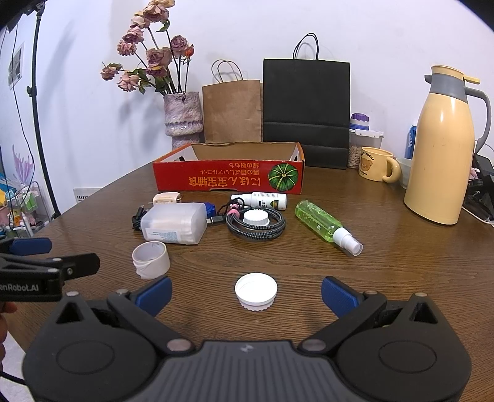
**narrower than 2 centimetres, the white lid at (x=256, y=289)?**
No.

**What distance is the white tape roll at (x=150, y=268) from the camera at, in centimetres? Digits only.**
24.7

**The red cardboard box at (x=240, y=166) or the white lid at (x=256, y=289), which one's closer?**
white lid

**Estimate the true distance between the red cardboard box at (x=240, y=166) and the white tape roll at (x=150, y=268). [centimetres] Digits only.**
27.9

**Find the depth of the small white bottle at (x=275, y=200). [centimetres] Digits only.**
38.6

